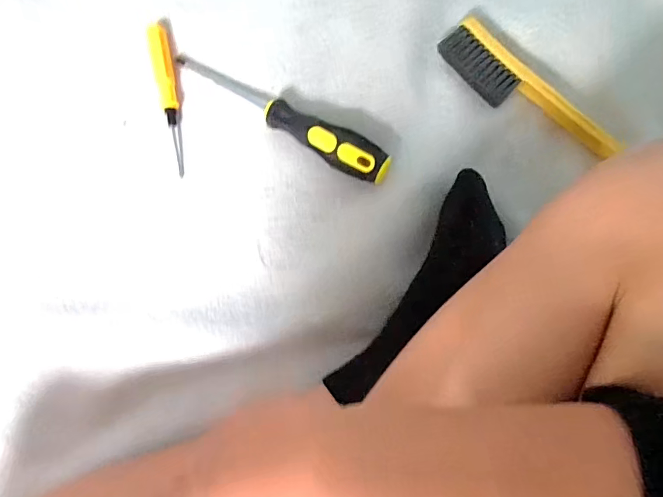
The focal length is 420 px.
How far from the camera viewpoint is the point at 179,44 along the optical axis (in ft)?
1.194

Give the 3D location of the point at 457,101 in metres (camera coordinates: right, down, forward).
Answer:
(0.100, -0.116, 0.334)

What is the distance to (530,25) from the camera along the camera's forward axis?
0.327m

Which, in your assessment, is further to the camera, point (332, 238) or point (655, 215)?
point (332, 238)

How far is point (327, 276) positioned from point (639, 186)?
217 mm

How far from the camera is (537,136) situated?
0.330 metres

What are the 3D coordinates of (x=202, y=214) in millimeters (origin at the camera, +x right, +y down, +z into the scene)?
(-111, -29, 365)

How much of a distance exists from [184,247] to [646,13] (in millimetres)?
406

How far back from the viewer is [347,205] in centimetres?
34.4

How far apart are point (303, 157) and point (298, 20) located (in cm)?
11.6

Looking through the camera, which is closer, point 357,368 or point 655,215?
point 655,215

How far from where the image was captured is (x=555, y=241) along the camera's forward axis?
0.706 ft

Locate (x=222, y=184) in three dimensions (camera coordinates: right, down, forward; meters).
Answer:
(-0.094, -0.055, 0.365)

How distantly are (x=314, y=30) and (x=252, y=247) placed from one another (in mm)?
188

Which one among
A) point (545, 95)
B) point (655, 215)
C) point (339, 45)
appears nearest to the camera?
point (655, 215)

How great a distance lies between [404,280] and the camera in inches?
12.97

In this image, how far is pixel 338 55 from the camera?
35.0cm

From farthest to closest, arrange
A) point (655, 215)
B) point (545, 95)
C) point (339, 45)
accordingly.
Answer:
point (339, 45) → point (545, 95) → point (655, 215)

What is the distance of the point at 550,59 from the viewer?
0.326m

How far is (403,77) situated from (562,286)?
21.4cm

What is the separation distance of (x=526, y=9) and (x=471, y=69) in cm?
6.4

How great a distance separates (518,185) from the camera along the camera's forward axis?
0.333 meters
